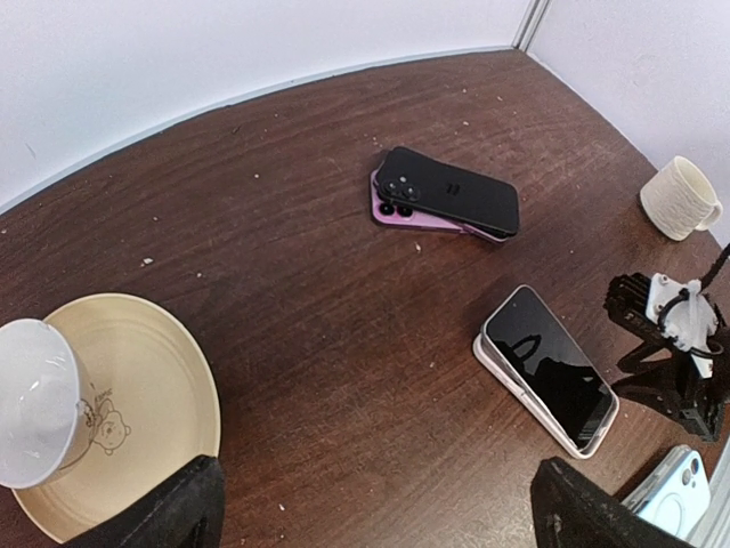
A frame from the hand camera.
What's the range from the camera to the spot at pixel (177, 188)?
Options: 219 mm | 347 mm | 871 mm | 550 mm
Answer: 347 mm
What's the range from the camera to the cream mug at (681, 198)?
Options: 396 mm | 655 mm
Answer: 396 mm
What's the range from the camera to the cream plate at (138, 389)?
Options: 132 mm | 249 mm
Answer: 249 mm
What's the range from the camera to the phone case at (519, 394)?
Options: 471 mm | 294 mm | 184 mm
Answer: 294 mm
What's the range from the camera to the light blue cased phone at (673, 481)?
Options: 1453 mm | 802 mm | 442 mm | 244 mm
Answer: 244 mm
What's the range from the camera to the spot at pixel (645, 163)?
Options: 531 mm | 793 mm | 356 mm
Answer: 531 mm
